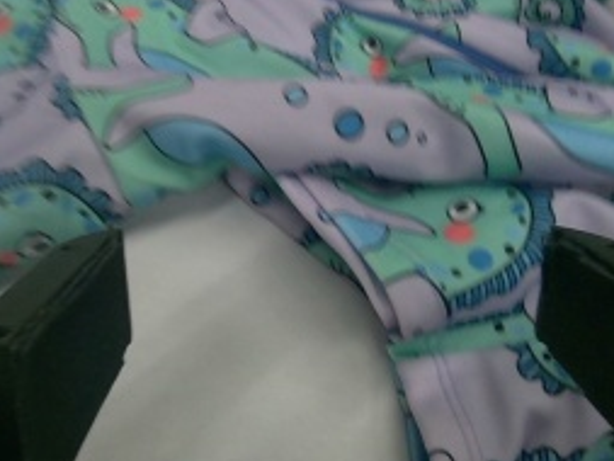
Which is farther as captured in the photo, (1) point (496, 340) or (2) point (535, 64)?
(2) point (535, 64)

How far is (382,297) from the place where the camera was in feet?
0.48

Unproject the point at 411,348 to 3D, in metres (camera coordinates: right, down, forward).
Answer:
(0.029, 0.033, 0.148)

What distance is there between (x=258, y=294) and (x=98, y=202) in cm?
5.2

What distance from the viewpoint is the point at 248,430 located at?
13.4 cm

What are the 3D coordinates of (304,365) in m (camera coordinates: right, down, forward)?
(-0.001, 0.037, 0.145)

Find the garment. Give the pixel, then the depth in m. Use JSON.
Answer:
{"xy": [348, 117], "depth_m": 0.163}

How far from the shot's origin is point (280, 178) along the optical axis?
0.16 m

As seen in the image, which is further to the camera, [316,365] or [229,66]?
[229,66]

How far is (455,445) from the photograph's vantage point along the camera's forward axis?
0.14 meters

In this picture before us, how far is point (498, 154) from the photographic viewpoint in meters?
0.17

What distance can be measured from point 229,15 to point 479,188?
114 millimetres

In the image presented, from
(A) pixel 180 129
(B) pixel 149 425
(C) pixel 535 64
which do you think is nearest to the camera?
(B) pixel 149 425

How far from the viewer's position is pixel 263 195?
0.17m

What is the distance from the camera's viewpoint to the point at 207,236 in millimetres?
158

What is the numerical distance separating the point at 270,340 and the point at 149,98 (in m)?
0.08

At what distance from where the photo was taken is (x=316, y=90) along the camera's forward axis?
0.535ft

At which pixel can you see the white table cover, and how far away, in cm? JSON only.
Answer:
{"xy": [251, 360], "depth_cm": 14.3}

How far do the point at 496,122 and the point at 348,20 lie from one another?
0.08 meters
